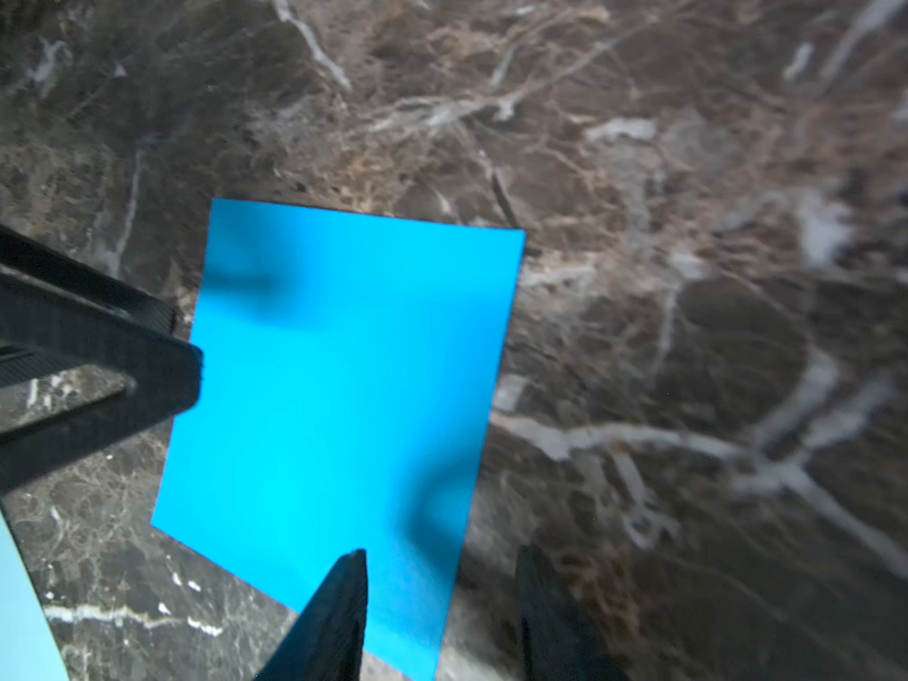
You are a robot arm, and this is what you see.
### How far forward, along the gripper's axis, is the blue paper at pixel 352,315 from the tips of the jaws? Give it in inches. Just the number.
2.0

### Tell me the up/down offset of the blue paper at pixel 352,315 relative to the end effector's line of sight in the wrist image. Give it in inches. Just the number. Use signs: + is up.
+1.7

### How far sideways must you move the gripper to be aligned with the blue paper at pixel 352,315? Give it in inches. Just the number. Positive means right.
-1.1

